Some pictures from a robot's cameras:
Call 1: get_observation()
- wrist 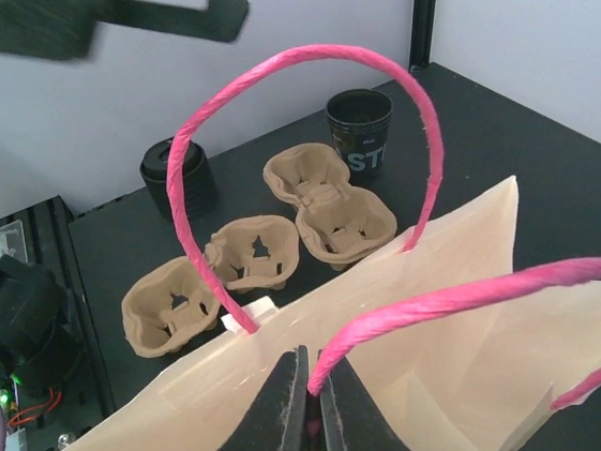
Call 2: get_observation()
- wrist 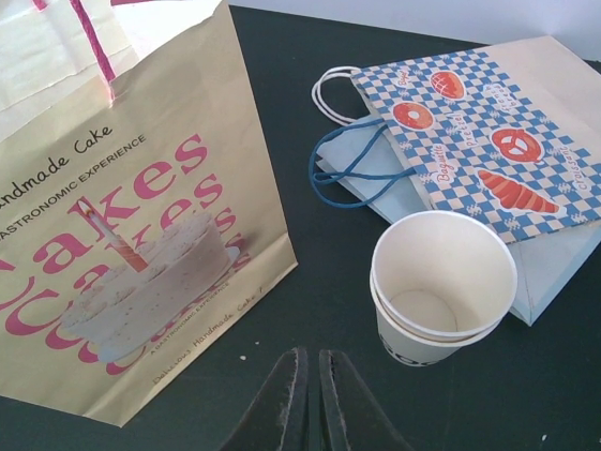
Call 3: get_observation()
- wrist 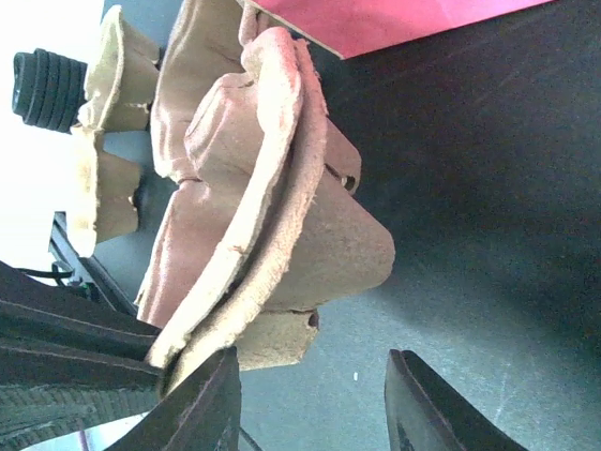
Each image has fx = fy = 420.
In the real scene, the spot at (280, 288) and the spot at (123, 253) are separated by 332 mm, point to point.
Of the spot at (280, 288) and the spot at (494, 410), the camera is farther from the spot at (494, 410).
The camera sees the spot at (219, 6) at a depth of 183 mm.
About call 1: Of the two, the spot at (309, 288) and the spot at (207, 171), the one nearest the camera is the spot at (309, 288).
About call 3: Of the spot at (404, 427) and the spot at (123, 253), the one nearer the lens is the spot at (404, 427).
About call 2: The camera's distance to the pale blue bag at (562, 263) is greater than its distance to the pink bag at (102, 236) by 160 mm.
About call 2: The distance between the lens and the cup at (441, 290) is 344 mm.
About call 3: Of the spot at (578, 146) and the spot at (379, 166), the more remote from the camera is the spot at (379, 166).
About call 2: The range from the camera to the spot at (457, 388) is 340 mm.
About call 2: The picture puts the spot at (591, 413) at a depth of 321 mm.
